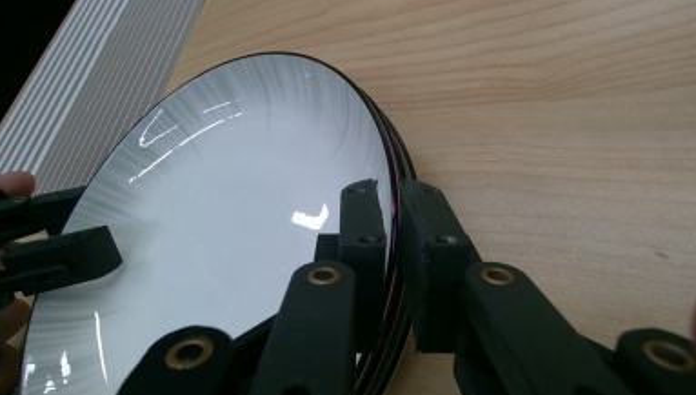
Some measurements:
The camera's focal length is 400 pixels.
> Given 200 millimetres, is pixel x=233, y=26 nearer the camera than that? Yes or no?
No.
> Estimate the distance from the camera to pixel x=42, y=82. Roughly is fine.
Roughly 467 millimetres.
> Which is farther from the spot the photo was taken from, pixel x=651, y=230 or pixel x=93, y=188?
Pixel x=93, y=188.
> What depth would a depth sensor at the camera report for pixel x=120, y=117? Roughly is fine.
Roughly 326 millimetres.
